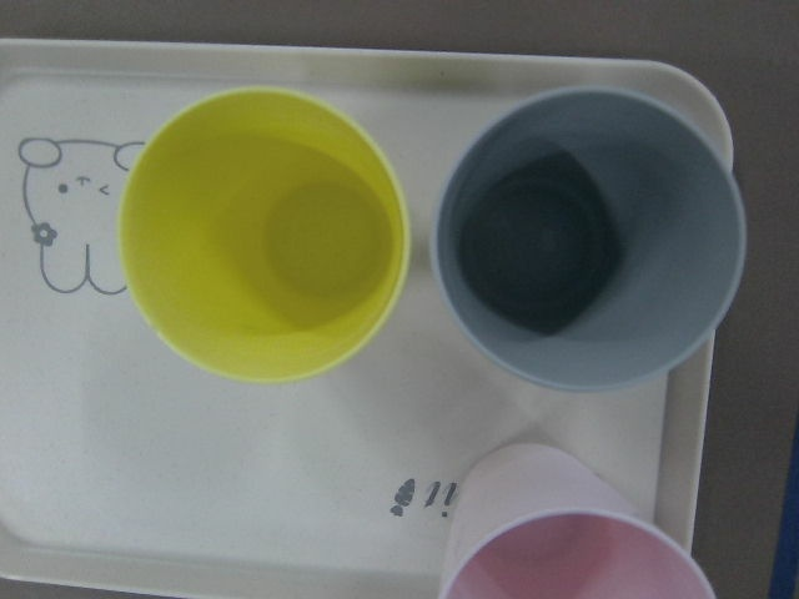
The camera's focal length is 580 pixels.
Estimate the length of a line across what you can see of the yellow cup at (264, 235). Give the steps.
True size ≈ 7.5 cm
Edge pixels: (264, 87), (264, 381)
Apparent size = 381 − 87 = 294 px
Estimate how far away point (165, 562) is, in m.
0.25
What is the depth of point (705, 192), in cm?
14.8
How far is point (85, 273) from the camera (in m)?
0.24
